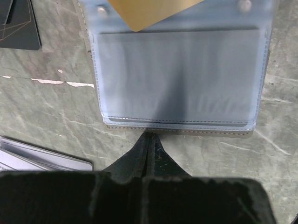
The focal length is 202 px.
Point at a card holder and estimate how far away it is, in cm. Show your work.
Location: (177, 79)
Endpoints: (94, 67), (266, 67)
Span in the image = 266 − 94 = 172 px
Physical span ≈ 9.5 cm
Distance from the camera = focal length × physical span / span in the image = 202 × 9.5 / 172 = 11.2 cm
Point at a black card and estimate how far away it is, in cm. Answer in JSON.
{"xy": [5, 28], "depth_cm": 12.2}
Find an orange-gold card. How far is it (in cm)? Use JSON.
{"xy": [148, 11], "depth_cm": 9.4}
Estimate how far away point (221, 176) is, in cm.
16.4
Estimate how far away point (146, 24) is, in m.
0.10
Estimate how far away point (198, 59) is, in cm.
10.5
